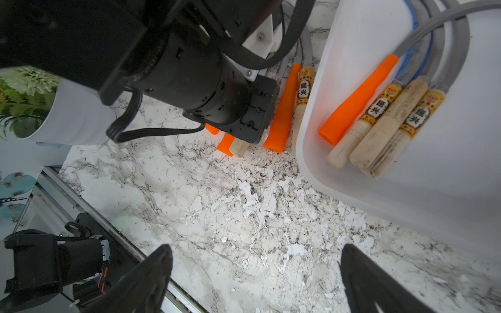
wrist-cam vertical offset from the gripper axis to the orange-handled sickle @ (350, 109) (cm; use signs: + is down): -3.0
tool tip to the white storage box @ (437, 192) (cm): 25.6
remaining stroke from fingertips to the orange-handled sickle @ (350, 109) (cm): 19.6
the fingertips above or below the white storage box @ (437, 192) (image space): below
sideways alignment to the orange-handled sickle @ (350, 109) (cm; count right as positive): 14.2
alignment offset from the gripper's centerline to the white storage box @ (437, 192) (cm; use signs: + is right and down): [22.6, 4.6]
